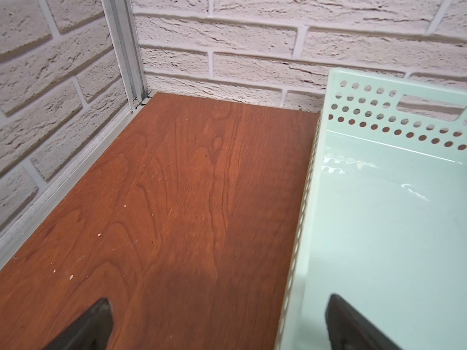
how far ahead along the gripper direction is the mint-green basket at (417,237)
106 millimeters ahead.
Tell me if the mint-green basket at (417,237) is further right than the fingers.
yes
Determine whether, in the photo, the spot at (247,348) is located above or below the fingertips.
The spot at (247,348) appears below the fingertips in the photo.
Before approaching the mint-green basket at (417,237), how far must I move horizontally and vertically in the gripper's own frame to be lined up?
Go 195 millimeters to the right and 59 millimeters down.
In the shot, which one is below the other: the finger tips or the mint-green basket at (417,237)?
In the shot, the finger tips are below the mint-green basket at (417,237).
